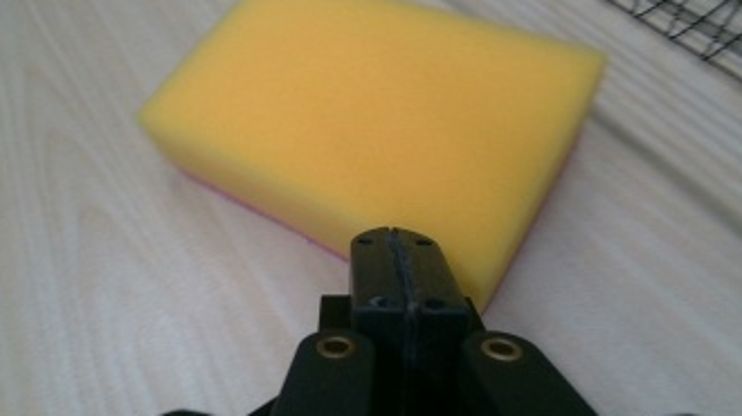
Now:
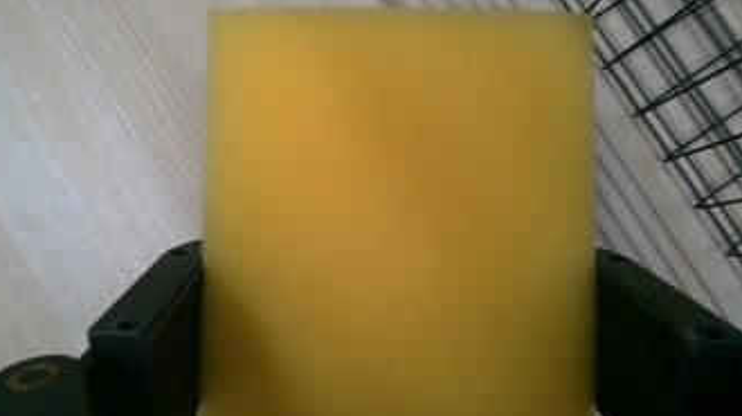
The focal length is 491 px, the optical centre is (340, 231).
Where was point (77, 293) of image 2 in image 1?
[277, 268]
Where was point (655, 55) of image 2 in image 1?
out of view
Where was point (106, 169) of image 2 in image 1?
hidden
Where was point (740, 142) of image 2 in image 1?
out of view
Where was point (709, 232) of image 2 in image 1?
out of view
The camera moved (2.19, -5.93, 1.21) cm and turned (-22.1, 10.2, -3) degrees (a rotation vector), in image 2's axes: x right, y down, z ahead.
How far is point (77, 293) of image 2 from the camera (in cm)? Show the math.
In image 1: (277, 268)
Lens distortion: small
Without the rotation = (277, 268) rotated by (22.1, -10.2, 3) degrees = (182, 64)
Parallax in y = 64 - 293 = -229 px
Pixels from centre = 64 - 231 = -167 px
Depth = (focal length · move down - pixels from centre · move ahead) / parallax = (491 · (-5.93) - (-167) · 1.21) / (-229) = (-2911.63 - (-202.07)) / (-229) = -2709.56 / (-229) = 11.8 cm
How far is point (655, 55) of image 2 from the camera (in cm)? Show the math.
In image 1: out of view, so can't triangulate
Depth ≈ 12.2 cm
